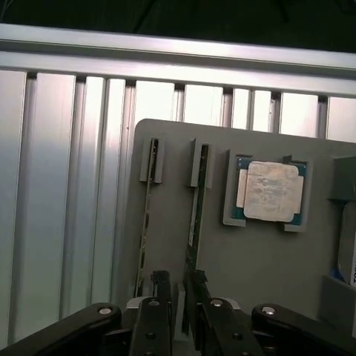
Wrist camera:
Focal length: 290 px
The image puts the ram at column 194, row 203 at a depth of 220 mm.
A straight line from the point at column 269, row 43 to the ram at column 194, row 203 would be 1082 mm long.
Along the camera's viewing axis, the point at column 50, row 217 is 226 mm out.
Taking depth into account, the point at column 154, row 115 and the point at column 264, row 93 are 92 mm apart.
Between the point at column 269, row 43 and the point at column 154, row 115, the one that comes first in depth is the point at column 154, row 115.
